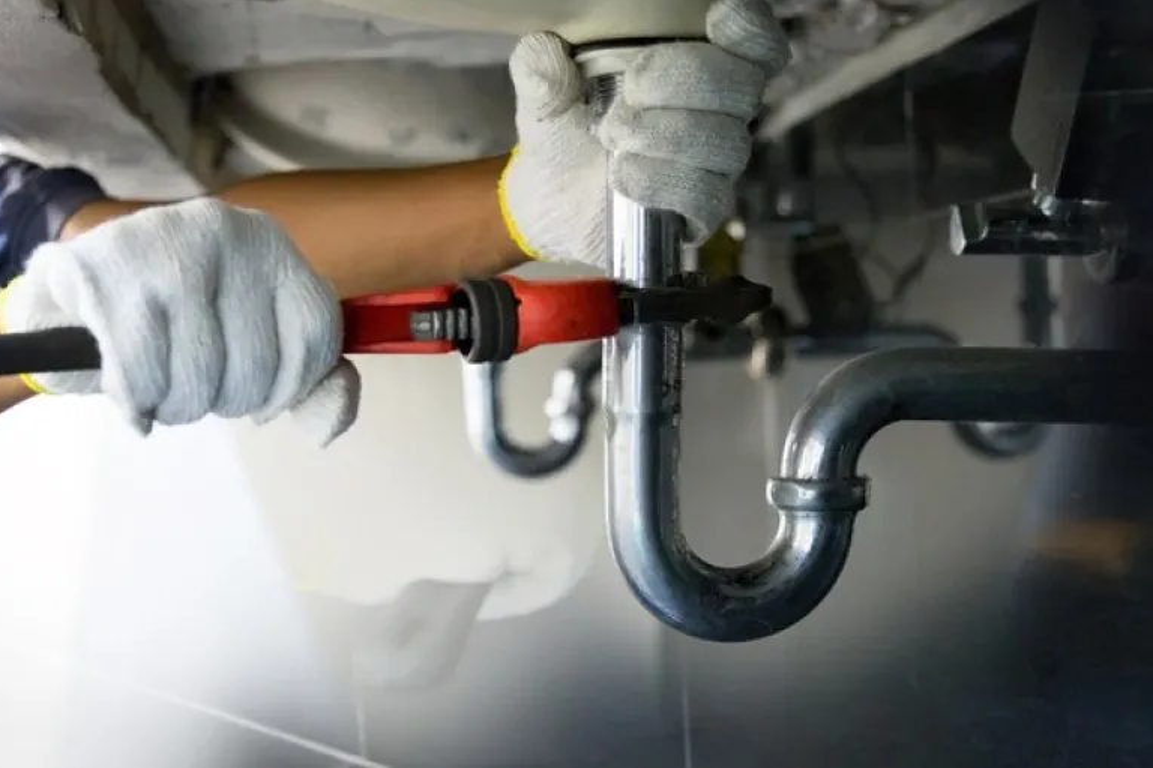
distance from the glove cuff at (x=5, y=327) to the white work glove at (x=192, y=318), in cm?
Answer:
8.9 cm
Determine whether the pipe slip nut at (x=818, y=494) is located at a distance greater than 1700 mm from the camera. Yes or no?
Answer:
no
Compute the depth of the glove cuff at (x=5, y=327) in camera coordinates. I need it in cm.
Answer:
72.2 cm
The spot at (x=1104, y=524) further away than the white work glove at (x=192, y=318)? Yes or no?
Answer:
yes
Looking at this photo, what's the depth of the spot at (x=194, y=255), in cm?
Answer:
70.8 cm
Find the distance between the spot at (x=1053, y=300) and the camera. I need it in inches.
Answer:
39.9 in
